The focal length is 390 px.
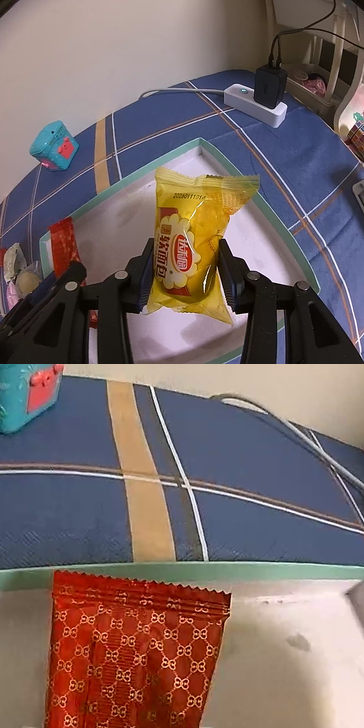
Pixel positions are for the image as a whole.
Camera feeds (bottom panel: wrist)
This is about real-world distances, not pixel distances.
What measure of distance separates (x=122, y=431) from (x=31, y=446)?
76 mm

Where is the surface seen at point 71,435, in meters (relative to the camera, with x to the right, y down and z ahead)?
(-0.079, -0.086, 0.278)

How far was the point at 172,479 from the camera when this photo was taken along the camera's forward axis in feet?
0.910

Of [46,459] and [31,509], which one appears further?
[46,459]

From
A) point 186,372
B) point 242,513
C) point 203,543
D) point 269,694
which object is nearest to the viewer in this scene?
point 269,694

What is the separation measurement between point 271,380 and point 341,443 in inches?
5.56

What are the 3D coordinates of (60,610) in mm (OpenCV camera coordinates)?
(-35, 18, 107)

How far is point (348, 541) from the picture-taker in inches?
12.89

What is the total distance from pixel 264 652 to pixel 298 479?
0.660 ft

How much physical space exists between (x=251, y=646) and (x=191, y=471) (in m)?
0.142

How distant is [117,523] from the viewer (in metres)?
0.231

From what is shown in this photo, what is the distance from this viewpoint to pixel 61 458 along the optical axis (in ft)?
0.843

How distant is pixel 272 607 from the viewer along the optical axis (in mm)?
236

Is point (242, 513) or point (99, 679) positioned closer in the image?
point (99, 679)

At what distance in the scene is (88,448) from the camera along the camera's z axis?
273 millimetres

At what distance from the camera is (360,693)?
222mm

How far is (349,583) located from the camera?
0.872ft
